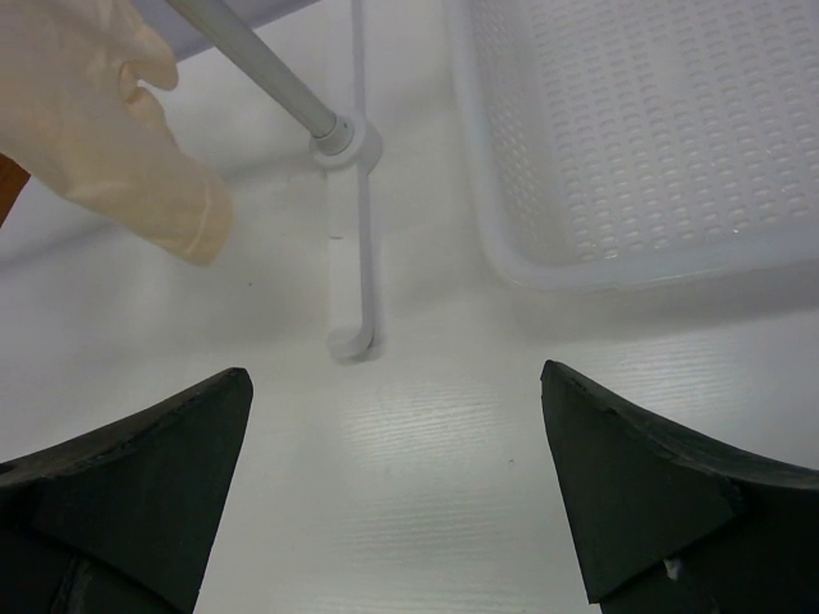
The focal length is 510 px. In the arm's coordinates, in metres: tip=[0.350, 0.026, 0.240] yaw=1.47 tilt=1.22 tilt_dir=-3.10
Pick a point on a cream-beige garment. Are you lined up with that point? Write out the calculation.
Cream-beige garment: at (115, 128)
Spot straight below the gripper: (521, 433)
Gap right in the image: about -0.173 m
Gap up in the image: about 0.152 m
Image right, in the arm's axes = (cos(yaw), sin(yaw)) = (cos(1.47), sin(1.47)) = (0.101, 0.995)
Image up, in the arm's axes = (-sin(yaw), cos(yaw)) = (-0.995, 0.101)
Move = gap right * image right + gap up * image up = -0.173 * (0.101, 0.995) + 0.152 * (-0.995, 0.101) = (-0.169, -0.157) m
Goal = tip + move = (0.350, 0.026) + (-0.169, -0.157) = (0.181, -0.131) m
Distance to move = sqrt((-0.169)^2 + (-0.157)^2) = 0.231 m
Lined up (within 0.02 m)? 0.231 >= 0.02, so no
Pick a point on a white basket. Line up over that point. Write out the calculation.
White basket: at (640, 142)
Spot straight below the gripper: (521, 433)
Gap right in the image: about 0.102 m
Gap up in the image: about 0.195 m
Image right, in the arm's axes = (cos(yaw), sin(yaw)) = (cos(1.47), sin(1.47)) = (0.101, 0.995)
Image up, in the arm's axes = (-sin(yaw), cos(yaw)) = (-0.995, 0.101)
Move = gap right * image right + gap up * image up = 0.102 * (0.101, 0.995) + 0.195 * (-0.995, 0.101) = (-0.184, 0.121) m
Goal = tip + move = (0.350, 0.026) + (-0.184, 0.121) = (0.166, 0.147) m
Distance to move = sqrt((-0.184)^2 + 0.121^2) = 0.220 m
Already lined up (within 0.02 m)? 0.220 >= 0.02, so no
